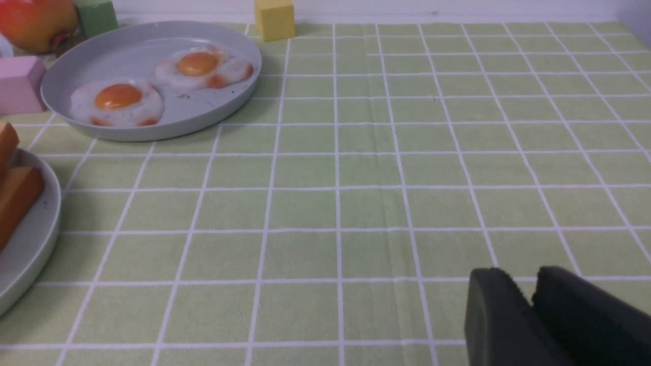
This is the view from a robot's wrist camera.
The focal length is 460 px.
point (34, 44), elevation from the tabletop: 1.9 centimetres.
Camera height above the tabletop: 22.8 centimetres.
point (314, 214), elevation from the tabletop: 0.0 centimetres.
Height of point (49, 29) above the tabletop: 3.1 centimetres.
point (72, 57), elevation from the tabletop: 1.7 centimetres.
